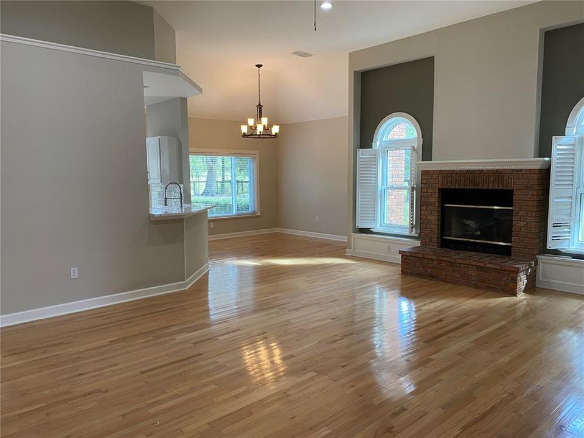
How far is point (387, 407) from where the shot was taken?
8.52ft

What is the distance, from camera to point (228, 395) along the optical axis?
9.07 feet

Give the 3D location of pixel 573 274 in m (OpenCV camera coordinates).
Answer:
(3.36, 0.66, 5.02)

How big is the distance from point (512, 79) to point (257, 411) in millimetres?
5034

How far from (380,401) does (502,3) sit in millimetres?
4891

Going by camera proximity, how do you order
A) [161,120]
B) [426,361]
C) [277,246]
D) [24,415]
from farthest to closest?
[277,246]
[161,120]
[426,361]
[24,415]

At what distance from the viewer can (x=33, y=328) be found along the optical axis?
3986mm

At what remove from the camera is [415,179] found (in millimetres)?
6547

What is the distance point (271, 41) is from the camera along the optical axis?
6445mm

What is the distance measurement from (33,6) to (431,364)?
486 cm

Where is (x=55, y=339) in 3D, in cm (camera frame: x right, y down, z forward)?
(-210, 107, 374)

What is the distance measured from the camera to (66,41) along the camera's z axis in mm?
4312

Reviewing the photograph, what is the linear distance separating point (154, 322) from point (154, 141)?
9.68ft

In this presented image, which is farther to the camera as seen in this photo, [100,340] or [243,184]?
[243,184]

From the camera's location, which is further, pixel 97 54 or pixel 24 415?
pixel 97 54

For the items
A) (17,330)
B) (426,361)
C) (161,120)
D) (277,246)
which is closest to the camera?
(426,361)

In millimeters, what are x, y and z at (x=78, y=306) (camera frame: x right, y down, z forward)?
(-2270, 933, 4473)

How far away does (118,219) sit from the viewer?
4695 millimetres

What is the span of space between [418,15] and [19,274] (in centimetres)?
548

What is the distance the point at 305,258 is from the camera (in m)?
7.31

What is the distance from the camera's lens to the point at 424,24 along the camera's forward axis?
578 centimetres

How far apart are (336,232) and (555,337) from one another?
19.1 ft
